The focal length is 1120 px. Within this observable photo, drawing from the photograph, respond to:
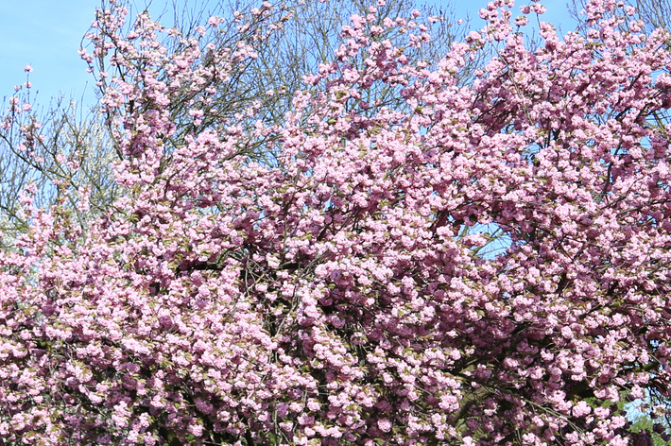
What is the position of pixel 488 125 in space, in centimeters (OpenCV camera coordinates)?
(199, -128, 1482)

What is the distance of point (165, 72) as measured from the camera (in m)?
18.1

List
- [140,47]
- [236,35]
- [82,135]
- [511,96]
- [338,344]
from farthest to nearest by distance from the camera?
[82,135]
[236,35]
[140,47]
[511,96]
[338,344]

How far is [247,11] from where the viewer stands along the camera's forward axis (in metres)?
20.8

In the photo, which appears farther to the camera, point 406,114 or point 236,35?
point 236,35

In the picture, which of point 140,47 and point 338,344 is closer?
point 338,344

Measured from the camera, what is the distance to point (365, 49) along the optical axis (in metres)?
16.2

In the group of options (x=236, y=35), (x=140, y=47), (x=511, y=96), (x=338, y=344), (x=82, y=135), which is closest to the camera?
(x=338, y=344)

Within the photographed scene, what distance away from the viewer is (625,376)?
13.5 m

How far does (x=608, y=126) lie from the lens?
539 inches

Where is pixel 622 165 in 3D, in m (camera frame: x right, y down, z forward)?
(3.54, -0.70, 14.08)

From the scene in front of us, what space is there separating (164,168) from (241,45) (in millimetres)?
5314

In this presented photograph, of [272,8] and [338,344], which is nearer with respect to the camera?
[338,344]

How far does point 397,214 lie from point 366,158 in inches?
36.9

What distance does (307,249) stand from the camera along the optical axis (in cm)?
1294

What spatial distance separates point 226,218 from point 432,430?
11.7 ft

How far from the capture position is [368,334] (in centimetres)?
1289

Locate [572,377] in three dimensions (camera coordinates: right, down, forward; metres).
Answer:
(2.72, 1.78, 13.01)

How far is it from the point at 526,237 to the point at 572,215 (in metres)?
0.80

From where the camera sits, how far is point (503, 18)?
1533 cm

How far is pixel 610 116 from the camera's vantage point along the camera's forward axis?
47.2ft

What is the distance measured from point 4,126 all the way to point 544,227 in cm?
996

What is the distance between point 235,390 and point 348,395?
1.31 metres
